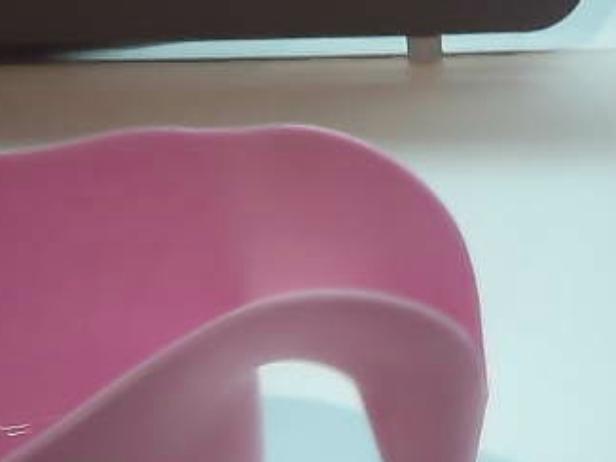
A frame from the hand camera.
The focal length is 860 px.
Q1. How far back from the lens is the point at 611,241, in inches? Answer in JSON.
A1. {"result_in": 17.9}

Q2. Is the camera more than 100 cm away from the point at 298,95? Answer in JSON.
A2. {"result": false}

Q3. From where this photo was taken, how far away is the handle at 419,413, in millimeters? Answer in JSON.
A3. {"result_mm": 209}

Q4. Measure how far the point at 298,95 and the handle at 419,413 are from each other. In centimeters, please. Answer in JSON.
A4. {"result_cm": 42.3}

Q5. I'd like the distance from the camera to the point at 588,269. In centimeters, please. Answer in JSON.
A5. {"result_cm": 44.2}

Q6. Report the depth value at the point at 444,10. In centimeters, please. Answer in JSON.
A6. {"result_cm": 56.7}

